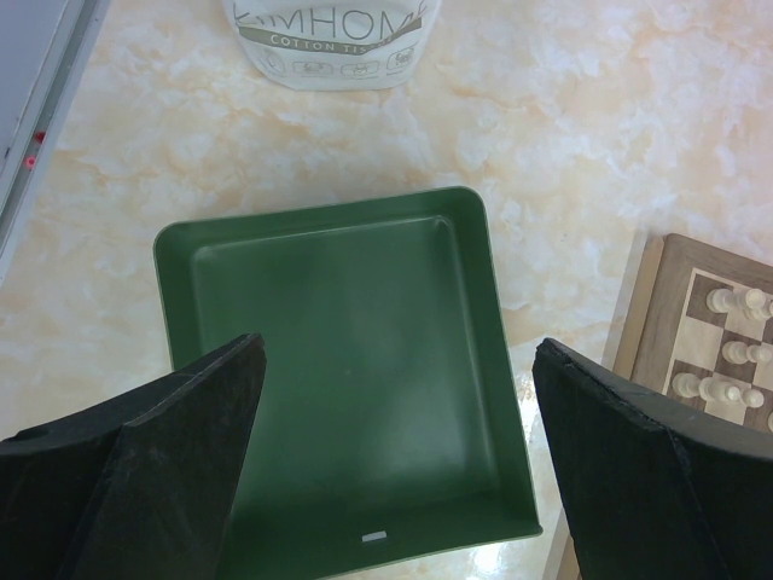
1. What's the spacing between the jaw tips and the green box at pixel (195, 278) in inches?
around 7.8 inches
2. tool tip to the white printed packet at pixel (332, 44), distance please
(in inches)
around 7.8 inches
